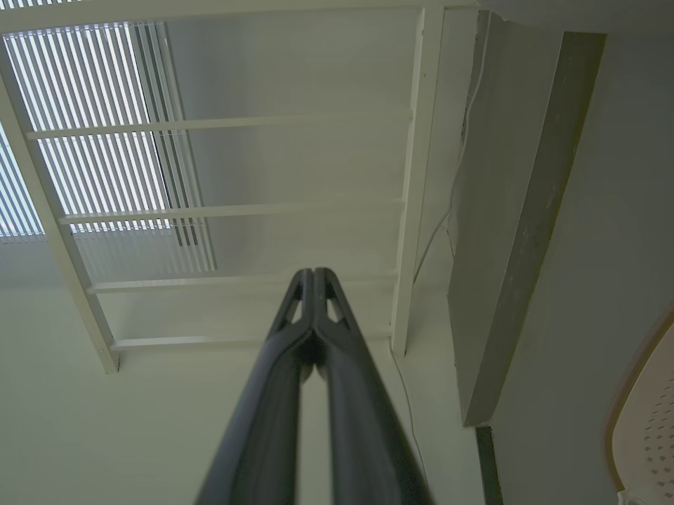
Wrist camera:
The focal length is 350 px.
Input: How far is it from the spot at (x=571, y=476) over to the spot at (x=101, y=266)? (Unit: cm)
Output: Around 132.7 cm
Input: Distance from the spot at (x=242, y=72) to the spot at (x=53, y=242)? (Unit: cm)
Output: Around 63.0 cm
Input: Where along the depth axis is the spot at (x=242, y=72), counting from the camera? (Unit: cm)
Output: Around 86.9 cm
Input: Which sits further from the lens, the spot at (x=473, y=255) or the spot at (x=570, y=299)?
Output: The spot at (x=473, y=255)
